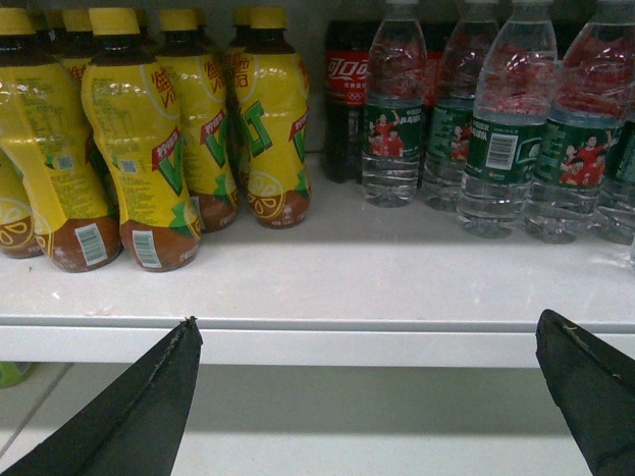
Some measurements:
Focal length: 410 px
Input: Quick one: depth of point (612,318)?
(A) 7.7 cm
(B) 15.4 cm
(C) 3.9 cm
(D) 30.6 cm
Output: (D) 30.6 cm
Input: Between point (254,465) and point (243,28), which is at greater depth?
(A) point (254,465)
(B) point (243,28)
Output: (A) point (254,465)
Input: Compare the depth of point (430,335) and point (401,435). Which is farther?
(A) point (430,335)
(B) point (401,435)
Output: (B) point (401,435)
Input: For this image, determine the depth of point (564,52).
(A) 72.7 cm
(B) 37.0 cm
Output: (B) 37.0 cm
Input: I'd like the distance from the camera to point (166,190).
(A) 18.1 cm
(B) 33.5 cm
Output: (B) 33.5 cm
Input: Give an estimate of the distance between point (430,335) and point (166,190).
(A) 23.7 cm
(B) 11.2 cm
Output: (A) 23.7 cm
